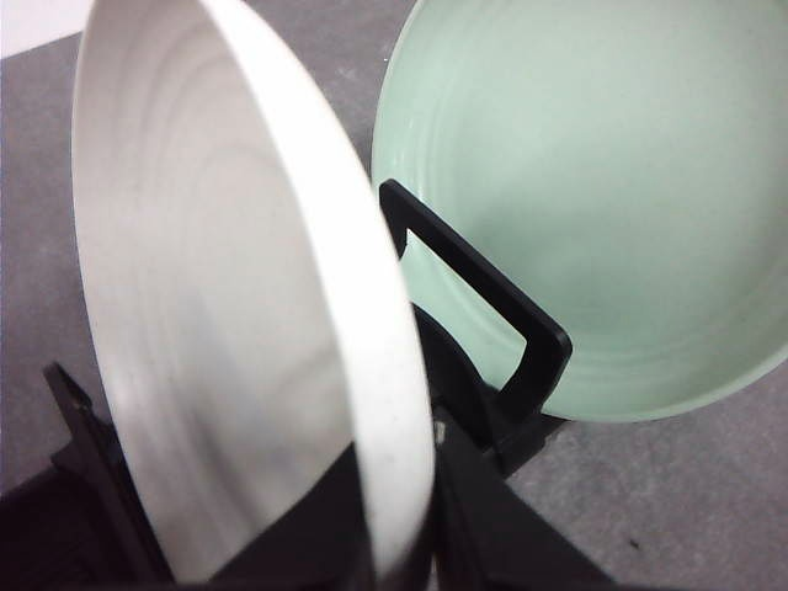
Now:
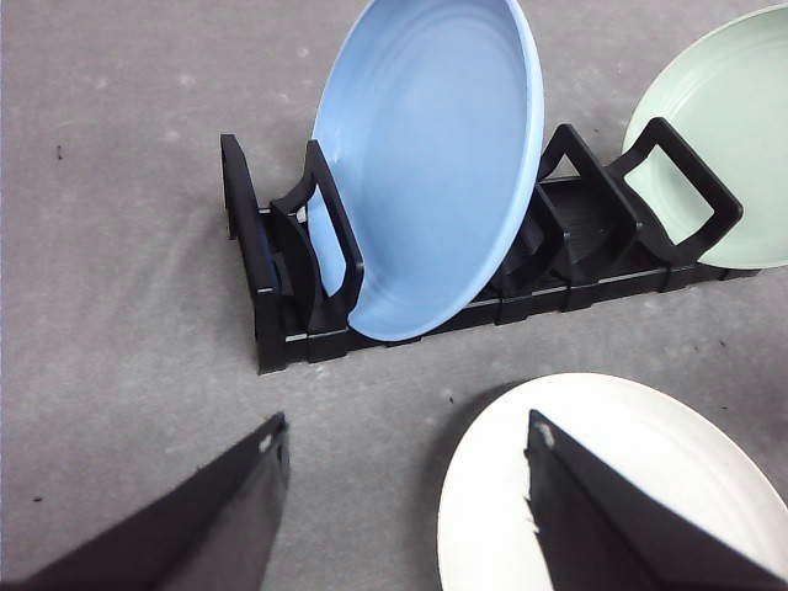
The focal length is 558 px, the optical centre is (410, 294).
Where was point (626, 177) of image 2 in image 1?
hidden
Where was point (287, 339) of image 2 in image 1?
out of view
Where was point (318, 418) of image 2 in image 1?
out of view
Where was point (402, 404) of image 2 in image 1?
out of view
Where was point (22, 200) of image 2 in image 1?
out of view
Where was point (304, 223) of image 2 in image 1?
out of view
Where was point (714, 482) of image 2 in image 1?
out of view
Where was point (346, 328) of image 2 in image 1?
out of view
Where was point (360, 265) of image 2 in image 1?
out of view
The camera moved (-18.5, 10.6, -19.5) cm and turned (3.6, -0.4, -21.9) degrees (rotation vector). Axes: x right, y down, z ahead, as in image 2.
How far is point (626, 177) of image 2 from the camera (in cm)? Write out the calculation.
Match in image 1: hidden, so can't triangulate
Estimated depth ≈ 46.6 cm
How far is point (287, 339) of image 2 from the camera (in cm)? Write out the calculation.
Match in image 1: out of view, so can't triangulate
Estimated depth ≈ 32.3 cm
